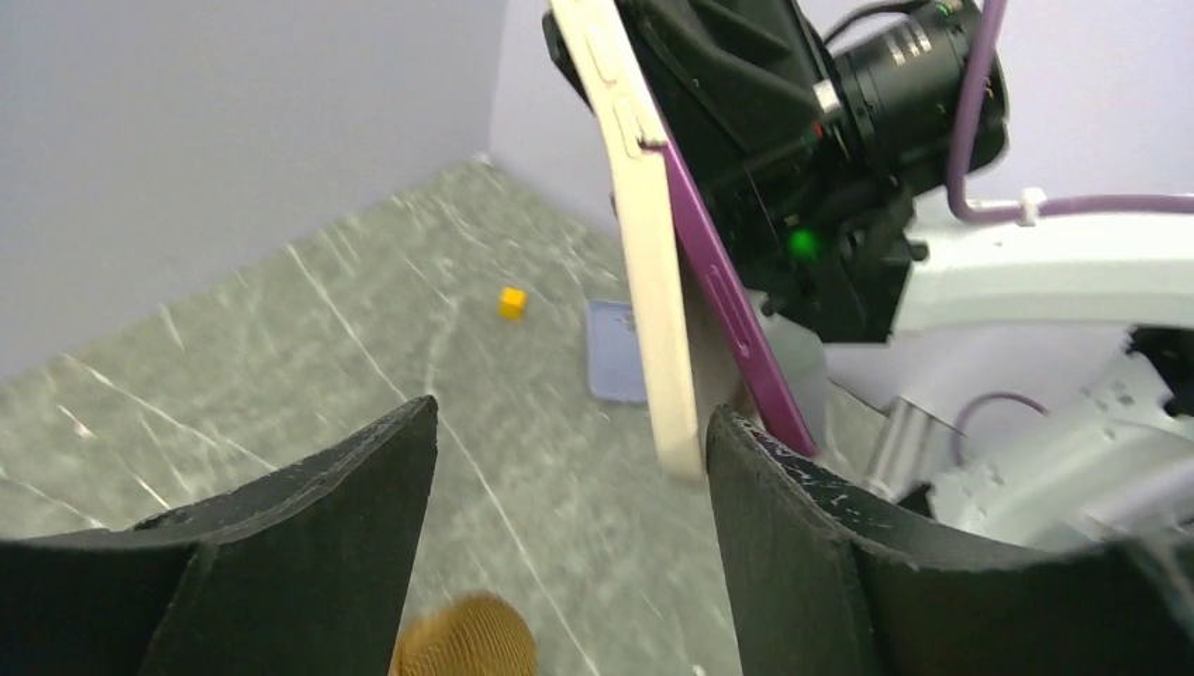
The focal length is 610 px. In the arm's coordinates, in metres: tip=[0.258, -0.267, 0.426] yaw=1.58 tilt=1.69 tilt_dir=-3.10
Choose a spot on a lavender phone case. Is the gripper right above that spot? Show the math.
Lavender phone case: at (707, 257)
Going straight down, the gripper lands at: (507, 600)
Offset right in the image ≈ 0.019 m
Offset up in the image ≈ 0.009 m
Image right, in the arm's axes = (cos(yaw), sin(yaw)) = (cos(1.58), sin(1.58)) = (-0.009, 1.000)
Image up, in the arm's axes = (-sin(yaw), cos(yaw)) = (-1.000, -0.009)
Move = offset right × image right + offset up × image up = 0.019 × (-0.009, 1.000) + 0.009 × (-1.000, -0.009) = (-0.009, 0.019) m
Target = tip + move = (0.258, -0.267) + (-0.009, 0.019) = (0.249, -0.248) m
Length of the move = √((-0.009)² + 0.019²) = 0.021 m
Lined up (within 0.02 m)? 0.021 ≥ 0.02, so no
